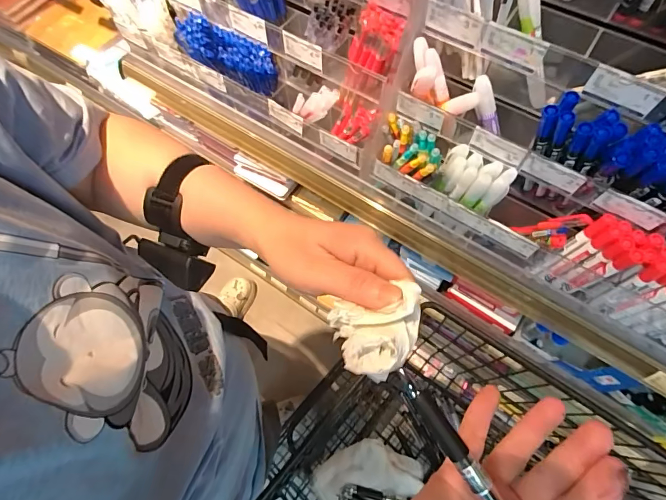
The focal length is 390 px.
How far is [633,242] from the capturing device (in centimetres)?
44.1

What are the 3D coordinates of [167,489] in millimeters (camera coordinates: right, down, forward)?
(-126, 181, 297)

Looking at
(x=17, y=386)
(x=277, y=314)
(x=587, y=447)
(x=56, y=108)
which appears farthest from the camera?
(x=277, y=314)

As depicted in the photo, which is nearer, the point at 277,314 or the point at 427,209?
the point at 427,209

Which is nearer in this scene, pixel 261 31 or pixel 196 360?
pixel 196 360

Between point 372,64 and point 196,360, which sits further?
point 372,64

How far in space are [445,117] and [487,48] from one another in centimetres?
9.0

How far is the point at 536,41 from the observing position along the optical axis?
0.404m

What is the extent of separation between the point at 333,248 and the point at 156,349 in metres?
0.215

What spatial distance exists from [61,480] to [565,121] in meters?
0.503

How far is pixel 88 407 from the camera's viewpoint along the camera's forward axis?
23.8cm

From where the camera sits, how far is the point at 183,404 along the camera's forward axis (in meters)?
0.355

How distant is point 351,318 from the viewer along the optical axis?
23.3cm

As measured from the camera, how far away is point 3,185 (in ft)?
0.806

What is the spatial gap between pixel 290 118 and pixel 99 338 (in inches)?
17.47

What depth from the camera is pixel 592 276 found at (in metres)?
0.499

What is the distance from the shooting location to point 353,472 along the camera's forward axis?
0.539 meters

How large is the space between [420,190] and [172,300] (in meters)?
0.352

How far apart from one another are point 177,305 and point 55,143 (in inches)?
7.45

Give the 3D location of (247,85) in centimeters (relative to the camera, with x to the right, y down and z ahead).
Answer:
(-13.5, -26.0, 61.9)

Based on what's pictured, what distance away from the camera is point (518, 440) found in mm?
231

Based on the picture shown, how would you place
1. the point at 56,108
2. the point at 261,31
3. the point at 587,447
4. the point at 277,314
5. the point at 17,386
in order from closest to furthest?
the point at 587,447, the point at 17,386, the point at 56,108, the point at 261,31, the point at 277,314

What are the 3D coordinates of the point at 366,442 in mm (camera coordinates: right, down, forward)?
(47, 271, 552)
